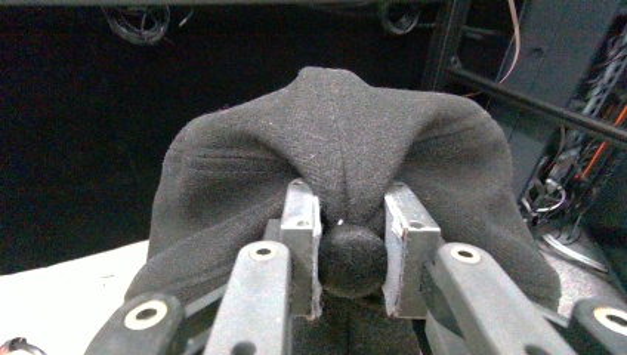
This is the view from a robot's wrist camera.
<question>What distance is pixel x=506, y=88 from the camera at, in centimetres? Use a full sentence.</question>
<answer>Measured from the camera, pixel x=506, y=88 is 109.6 centimetres away.</answer>
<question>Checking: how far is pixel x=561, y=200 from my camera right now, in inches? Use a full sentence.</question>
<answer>Pixel x=561, y=200 is at a depth of 54.2 inches.</answer>
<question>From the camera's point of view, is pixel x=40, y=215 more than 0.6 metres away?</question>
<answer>Yes.</answer>
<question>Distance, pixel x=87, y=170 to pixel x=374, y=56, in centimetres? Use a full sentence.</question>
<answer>The actual distance between pixel x=87, y=170 and pixel x=374, y=56 is close to 106.4 centimetres.</answer>
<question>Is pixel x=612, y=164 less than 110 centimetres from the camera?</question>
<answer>No.</answer>
